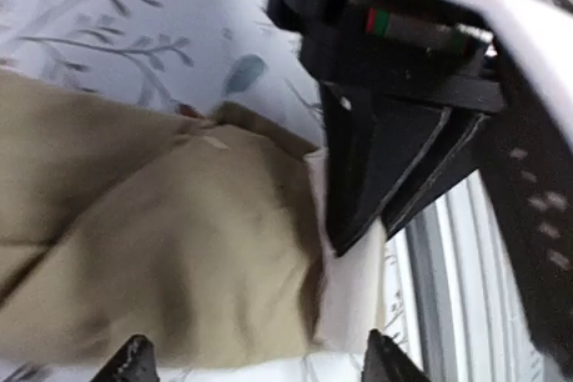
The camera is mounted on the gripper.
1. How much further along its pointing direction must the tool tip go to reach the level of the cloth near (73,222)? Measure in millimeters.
about 37 mm
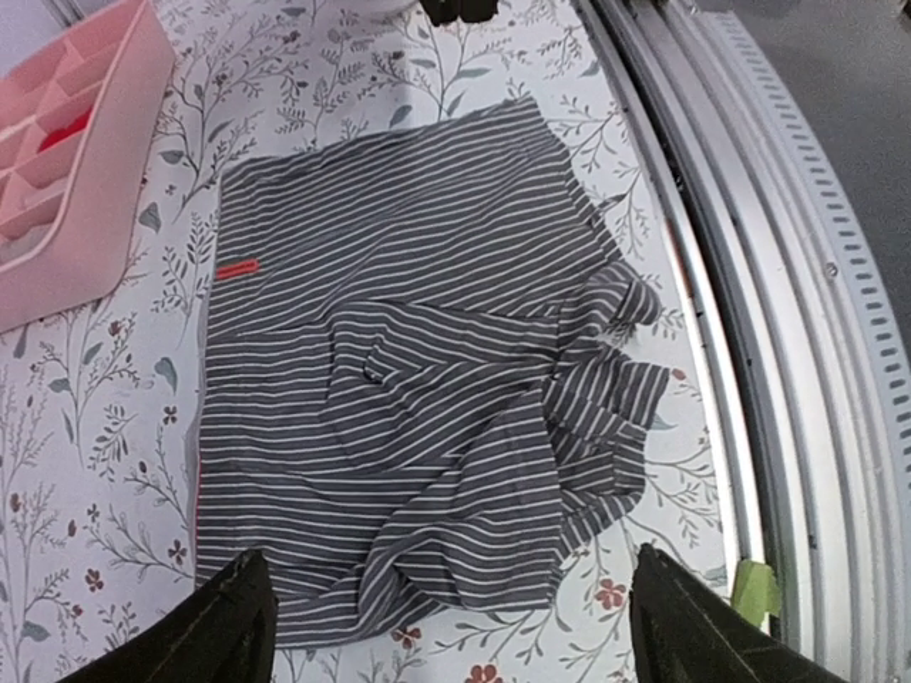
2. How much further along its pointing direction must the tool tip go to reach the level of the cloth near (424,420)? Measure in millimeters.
about 140 mm
